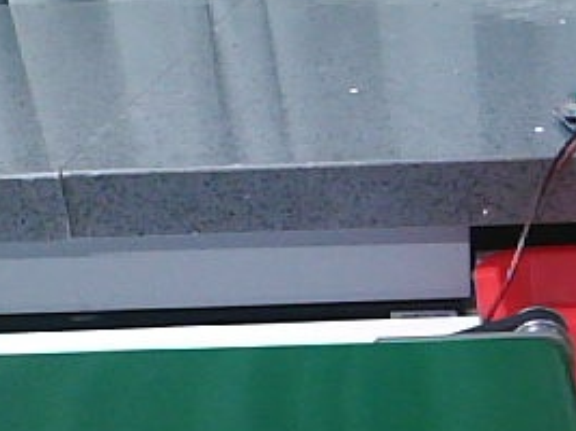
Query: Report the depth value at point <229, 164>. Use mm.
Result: 580 millimetres.
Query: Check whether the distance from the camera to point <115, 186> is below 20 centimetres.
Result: Nope.
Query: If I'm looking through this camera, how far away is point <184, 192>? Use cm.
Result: 58.4 centimetres.
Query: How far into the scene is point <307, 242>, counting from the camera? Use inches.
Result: 23.5 inches.
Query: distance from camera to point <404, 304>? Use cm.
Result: 60.4 centimetres.
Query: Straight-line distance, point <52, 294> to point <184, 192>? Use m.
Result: 0.112 metres.
